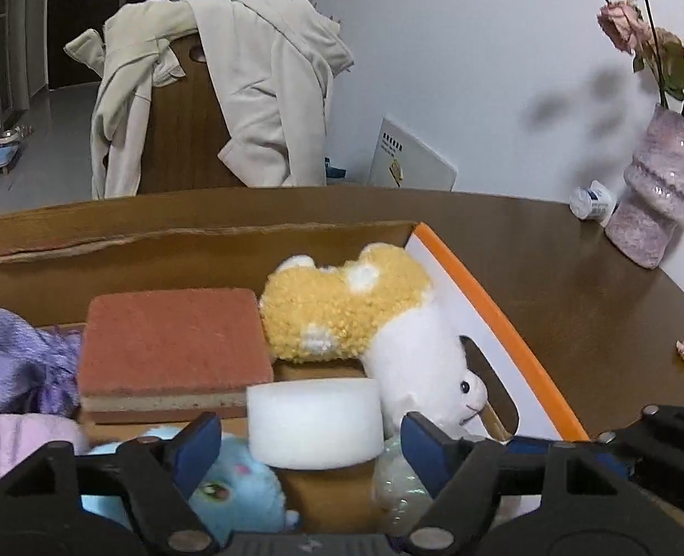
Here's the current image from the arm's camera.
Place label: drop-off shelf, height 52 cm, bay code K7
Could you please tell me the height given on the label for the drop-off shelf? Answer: The height given for the drop-off shelf is 52 cm.
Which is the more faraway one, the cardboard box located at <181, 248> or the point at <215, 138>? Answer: The point at <215, 138>.
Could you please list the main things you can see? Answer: Cardboard box, soft toys, reddish-brown block, white block, purple fabric, table, chair, clothing, vase, flowers, gripper
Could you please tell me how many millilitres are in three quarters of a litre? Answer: 750 millilitres
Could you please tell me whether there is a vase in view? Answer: Yes, there is a vase in view.
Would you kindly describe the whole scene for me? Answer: An open cardboard box holding soft toys and other items sits on a brown wooden table, with dark gripper jaws at the bottom of the view. Behind the table, light-coloured clothing hangs over a wooden chair. A vase with pink flowers stands near a white wall on the right.
